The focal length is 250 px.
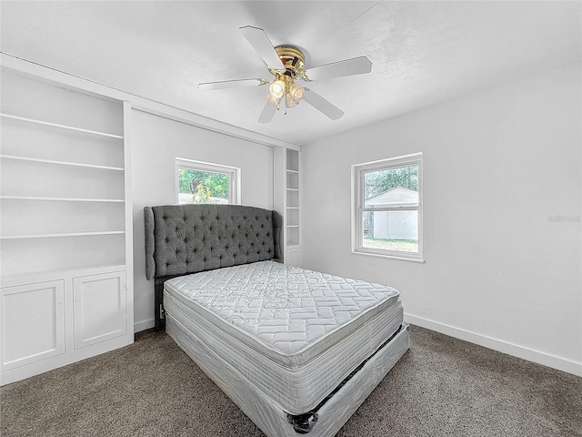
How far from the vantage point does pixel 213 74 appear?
6.54ft

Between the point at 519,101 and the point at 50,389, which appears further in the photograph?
the point at 519,101

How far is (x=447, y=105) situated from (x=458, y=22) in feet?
3.91

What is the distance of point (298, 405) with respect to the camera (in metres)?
1.20

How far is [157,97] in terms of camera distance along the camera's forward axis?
243 centimetres

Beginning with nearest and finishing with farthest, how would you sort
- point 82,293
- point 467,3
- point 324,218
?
point 467,3, point 82,293, point 324,218

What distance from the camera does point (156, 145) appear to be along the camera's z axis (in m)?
2.74

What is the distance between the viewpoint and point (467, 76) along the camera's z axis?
205 centimetres

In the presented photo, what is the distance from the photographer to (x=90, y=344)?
214 cm

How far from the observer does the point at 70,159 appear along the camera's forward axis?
88.6 inches

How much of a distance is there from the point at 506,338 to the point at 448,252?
32.7 inches

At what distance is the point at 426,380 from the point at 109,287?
2.67 m

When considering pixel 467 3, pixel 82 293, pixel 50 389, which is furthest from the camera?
pixel 82 293

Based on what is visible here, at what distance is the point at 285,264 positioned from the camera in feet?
11.5

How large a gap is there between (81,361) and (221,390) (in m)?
1.30

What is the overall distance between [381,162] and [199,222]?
2.29 meters

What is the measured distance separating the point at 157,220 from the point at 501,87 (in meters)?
3.41

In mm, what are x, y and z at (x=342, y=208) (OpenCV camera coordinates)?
(703, -131, 3477)

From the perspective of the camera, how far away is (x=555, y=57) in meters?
1.81

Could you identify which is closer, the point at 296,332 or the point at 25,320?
the point at 296,332

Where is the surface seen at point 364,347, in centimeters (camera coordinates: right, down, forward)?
(47, 83, 165)

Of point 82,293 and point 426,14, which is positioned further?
point 82,293

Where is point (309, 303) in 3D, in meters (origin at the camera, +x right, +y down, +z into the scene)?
(0.13, 0.61, 1.84)
